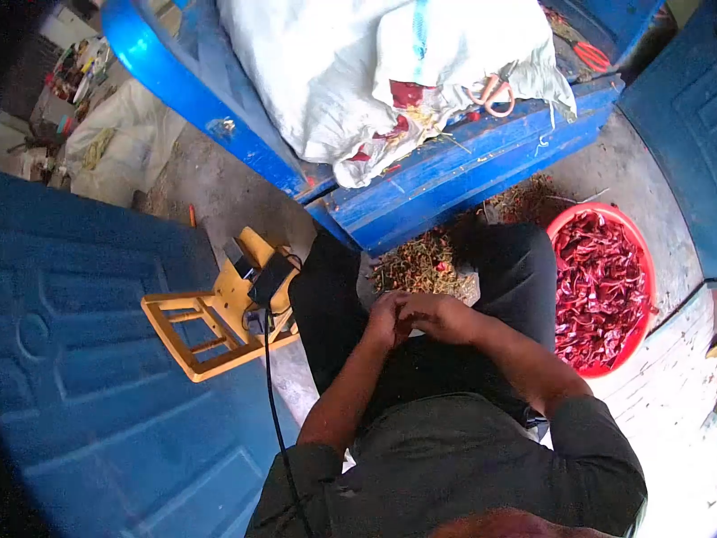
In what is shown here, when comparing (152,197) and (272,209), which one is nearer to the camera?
(272,209)

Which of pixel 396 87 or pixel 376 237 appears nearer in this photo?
pixel 396 87

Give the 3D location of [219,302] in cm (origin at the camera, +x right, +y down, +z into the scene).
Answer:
(-43.4, 10.4, 77.1)

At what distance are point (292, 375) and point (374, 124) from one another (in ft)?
3.284

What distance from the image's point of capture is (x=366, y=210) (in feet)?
1.642

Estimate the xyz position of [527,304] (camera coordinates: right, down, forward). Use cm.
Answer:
(32.5, 7.0, 45.7)

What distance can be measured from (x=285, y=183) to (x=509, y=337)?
0.434 m

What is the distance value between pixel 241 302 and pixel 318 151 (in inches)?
21.79

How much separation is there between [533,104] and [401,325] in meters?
0.529

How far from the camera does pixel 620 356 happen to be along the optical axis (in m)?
0.644

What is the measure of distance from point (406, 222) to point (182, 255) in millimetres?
929

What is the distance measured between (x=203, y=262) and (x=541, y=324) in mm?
1171

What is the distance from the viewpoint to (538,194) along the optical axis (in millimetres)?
909

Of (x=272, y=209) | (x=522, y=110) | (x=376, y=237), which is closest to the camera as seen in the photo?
(x=522, y=110)

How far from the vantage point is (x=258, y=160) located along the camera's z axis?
0.321 metres

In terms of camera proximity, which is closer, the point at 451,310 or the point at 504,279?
the point at 451,310

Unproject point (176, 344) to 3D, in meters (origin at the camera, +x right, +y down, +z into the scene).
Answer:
(-0.423, 0.170, 0.515)

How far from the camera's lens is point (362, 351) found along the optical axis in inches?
19.37

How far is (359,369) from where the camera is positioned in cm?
47.9

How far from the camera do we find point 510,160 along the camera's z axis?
1.779 ft

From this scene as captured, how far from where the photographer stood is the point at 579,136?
0.546 metres

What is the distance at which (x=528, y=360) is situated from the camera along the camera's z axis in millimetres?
357

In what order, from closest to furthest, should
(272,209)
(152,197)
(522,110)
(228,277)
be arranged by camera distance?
1. (522,110)
2. (228,277)
3. (272,209)
4. (152,197)
